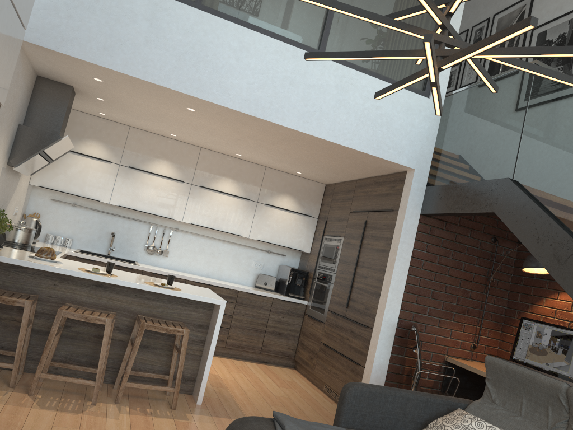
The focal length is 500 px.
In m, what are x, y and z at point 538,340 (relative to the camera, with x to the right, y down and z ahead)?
(2.22, 1.10, 4.36)

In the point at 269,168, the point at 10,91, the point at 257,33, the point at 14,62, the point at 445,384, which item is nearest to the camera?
the point at 14,62

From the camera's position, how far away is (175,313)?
4161 mm

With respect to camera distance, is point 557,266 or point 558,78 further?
point 557,266

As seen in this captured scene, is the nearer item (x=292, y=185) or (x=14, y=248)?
(x=14, y=248)

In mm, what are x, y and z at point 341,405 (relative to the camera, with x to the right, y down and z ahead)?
(332, 1154, 3016)

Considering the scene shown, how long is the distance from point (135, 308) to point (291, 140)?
205 centimetres

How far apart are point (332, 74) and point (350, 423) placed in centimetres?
288

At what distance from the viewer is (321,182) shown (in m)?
6.61

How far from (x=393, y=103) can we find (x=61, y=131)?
10.2 ft

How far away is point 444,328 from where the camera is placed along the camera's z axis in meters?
4.78

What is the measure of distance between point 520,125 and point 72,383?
396 centimetres

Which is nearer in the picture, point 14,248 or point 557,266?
point 557,266

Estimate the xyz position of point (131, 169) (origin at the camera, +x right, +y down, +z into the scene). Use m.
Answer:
(-1.82, -0.53, 5.84)

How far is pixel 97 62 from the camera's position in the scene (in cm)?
377

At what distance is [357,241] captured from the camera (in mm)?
5398

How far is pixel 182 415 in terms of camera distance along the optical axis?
144 inches

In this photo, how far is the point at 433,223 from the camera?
474cm

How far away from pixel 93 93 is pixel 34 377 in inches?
102

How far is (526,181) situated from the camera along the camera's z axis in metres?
3.61

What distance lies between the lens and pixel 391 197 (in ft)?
16.2

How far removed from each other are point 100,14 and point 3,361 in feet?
8.94

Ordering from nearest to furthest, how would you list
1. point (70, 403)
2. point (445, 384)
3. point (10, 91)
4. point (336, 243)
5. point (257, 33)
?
point (70, 403)
point (10, 91)
point (257, 33)
point (445, 384)
point (336, 243)
